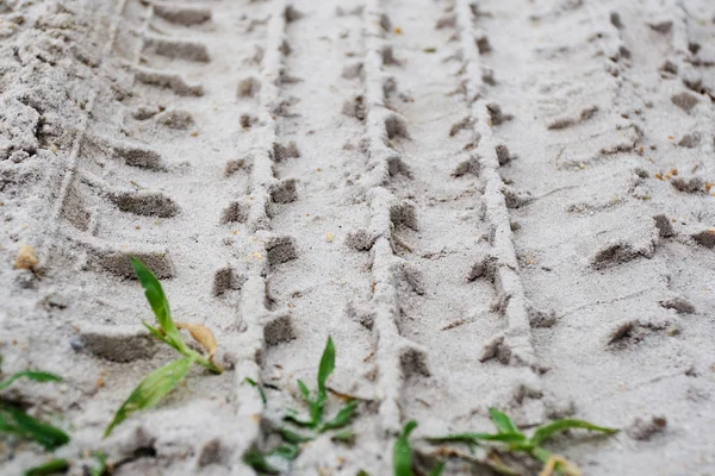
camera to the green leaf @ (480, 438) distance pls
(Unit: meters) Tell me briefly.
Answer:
Along the camera's viewing axis, the green leaf @ (480, 438) is 0.400 meters out.
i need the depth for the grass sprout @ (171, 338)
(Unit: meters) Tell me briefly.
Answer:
From the lens, the grass sprout @ (171, 338) is about 0.430 meters away.
